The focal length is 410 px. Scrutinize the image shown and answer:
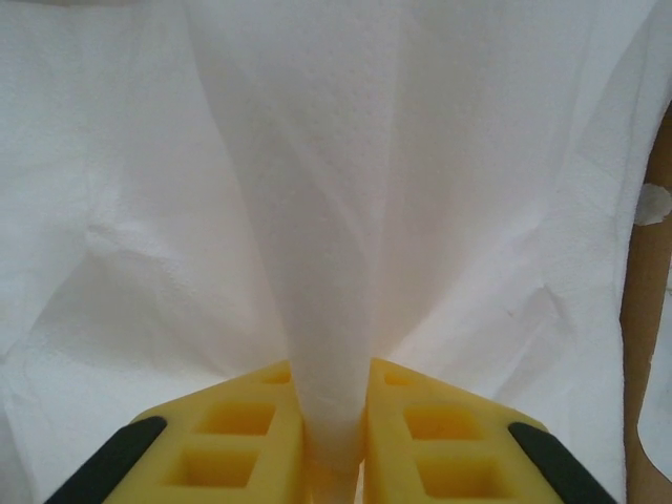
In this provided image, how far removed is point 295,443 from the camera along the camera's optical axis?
60 millimetres

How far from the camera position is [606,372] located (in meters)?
0.122

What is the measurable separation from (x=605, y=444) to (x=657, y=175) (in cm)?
8.3

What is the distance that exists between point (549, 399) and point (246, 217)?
0.104 m

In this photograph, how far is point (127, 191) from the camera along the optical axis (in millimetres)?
102

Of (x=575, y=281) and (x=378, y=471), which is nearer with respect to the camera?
(x=378, y=471)

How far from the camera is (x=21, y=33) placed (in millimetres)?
92

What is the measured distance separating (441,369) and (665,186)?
0.082 meters

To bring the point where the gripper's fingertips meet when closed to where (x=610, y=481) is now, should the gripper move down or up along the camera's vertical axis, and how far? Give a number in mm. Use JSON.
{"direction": "down", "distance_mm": 44}

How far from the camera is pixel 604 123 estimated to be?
0.106 m

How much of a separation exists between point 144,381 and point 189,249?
41 millimetres

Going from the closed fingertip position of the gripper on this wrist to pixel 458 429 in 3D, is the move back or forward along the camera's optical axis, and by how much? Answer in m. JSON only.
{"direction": "back", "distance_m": 0.025}

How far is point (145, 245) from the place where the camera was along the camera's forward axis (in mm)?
105

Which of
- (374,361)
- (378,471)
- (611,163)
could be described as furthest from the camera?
(611,163)

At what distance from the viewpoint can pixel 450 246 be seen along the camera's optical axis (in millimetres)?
111

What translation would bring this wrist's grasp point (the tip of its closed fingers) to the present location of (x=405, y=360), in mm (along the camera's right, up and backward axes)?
(19, -2, -21)

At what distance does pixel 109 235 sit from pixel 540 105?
115mm

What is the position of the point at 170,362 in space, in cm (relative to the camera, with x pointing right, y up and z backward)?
(-4.6, -3.1, -11.4)

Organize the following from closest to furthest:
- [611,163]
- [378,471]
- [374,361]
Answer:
1. [378,471]
2. [374,361]
3. [611,163]

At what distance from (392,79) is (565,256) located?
69 mm

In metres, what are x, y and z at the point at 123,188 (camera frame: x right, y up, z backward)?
(-0.052, 0.015, -0.102)

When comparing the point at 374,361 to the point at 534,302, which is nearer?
the point at 374,361

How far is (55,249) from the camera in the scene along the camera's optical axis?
10.4cm

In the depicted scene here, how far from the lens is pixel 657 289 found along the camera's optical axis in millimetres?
123

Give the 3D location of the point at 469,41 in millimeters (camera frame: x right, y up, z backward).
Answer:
(33, 51, -100)

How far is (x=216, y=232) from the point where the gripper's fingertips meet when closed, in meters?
0.048
